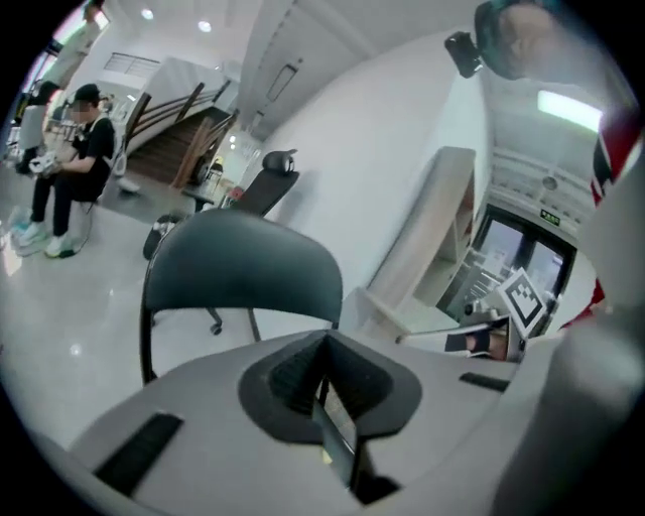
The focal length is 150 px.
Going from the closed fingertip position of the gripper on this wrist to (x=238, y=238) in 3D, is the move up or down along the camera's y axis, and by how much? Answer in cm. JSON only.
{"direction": "up", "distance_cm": 8.5}

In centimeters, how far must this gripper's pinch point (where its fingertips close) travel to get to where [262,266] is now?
20.4

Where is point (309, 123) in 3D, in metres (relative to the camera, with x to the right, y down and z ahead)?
(-0.138, -1.366, 1.251)

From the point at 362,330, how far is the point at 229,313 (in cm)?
89.8

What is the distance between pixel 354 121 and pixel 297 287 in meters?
0.958

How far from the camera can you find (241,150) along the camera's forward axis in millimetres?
3943

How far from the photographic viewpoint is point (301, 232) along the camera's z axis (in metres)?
0.756

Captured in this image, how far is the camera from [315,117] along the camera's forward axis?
1.191 meters

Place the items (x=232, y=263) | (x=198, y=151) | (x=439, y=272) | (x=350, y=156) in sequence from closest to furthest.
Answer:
(x=232, y=263) < (x=350, y=156) < (x=439, y=272) < (x=198, y=151)

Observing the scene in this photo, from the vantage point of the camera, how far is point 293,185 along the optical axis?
3.287 feet

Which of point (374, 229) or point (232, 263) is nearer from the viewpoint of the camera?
point (232, 263)

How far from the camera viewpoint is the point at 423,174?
1.340 feet

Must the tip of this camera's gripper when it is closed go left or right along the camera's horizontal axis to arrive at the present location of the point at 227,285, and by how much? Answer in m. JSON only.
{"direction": "left", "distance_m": 0.171}

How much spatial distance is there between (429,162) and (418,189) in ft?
0.363

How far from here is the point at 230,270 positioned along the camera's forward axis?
0.756 feet

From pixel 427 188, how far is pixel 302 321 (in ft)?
2.208

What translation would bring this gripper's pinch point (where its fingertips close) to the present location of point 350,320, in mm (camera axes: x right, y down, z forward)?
(81, 161, 368)

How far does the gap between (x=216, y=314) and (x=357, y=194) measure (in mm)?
956

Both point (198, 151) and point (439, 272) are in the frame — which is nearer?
point (439, 272)

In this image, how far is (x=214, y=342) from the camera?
2.189 feet

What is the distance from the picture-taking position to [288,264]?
306 mm

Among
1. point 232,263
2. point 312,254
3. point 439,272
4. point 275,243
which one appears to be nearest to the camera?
point 232,263

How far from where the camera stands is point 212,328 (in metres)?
0.702

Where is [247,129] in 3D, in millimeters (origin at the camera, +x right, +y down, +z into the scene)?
(-2307, -3878, 3514)

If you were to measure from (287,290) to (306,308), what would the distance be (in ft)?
0.248

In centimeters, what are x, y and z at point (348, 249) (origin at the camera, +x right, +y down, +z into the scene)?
(8.6, -2.6, 52.3)

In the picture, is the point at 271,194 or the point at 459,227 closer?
the point at 459,227
